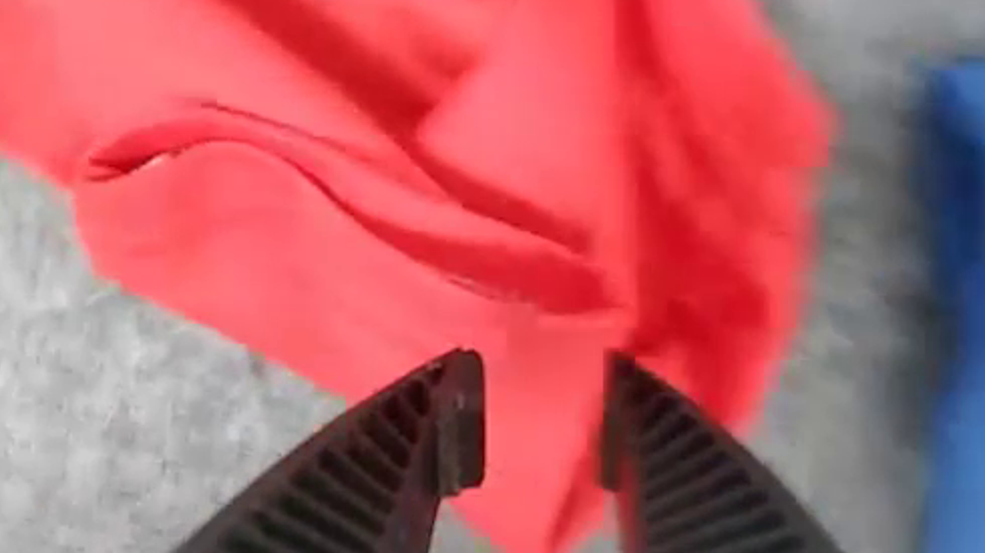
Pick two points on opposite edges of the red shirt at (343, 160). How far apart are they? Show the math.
Physical size ≈ 16.3 cm
Edge pixels: (21, 160), (825, 160)
Size in pixels = 825 - 21 = 804 px
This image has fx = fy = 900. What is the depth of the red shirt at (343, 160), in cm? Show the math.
Depth = focal length * physical size / size in pixels = 900 * 16.3 / 804 = 18.2 cm
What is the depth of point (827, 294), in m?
0.204
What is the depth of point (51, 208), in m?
0.184
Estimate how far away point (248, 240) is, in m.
0.175
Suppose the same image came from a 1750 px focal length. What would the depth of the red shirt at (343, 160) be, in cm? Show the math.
Depth = focal length * physical size / size in pixels = 1750 * 16.3 / 804 = 35.5 cm
